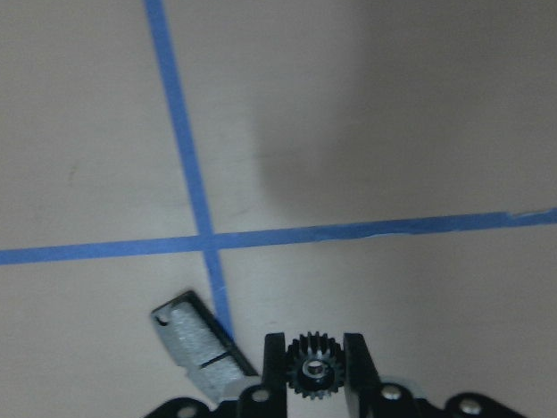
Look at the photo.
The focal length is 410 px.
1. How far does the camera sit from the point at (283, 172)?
245 millimetres
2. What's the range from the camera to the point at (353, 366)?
132 millimetres
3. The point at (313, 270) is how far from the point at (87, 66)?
179 millimetres
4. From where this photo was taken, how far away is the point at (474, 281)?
257 millimetres
